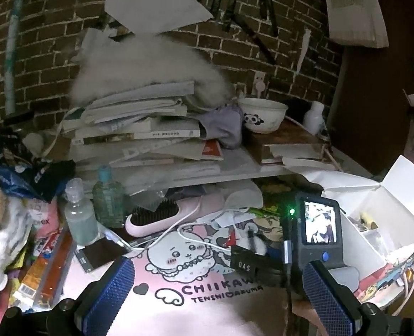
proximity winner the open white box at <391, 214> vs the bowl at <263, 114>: The open white box
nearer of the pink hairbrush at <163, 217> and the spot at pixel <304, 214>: The spot at pixel <304, 214>
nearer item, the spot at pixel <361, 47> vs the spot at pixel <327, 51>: The spot at pixel <361, 47>
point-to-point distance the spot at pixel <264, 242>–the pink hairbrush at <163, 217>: 18 cm
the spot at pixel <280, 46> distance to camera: 65 cm
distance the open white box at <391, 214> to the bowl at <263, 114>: 32 cm
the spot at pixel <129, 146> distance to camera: 38 cm
